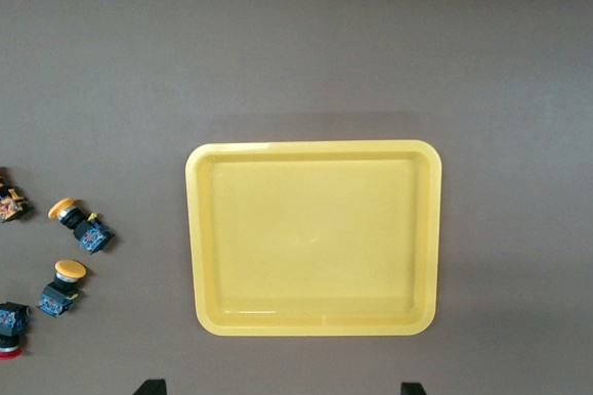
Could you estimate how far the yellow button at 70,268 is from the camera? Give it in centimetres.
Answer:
55 cm
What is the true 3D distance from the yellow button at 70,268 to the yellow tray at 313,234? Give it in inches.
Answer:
14 in
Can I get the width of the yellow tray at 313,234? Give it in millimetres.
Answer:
334 mm
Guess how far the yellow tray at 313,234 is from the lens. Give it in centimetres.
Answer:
56 cm
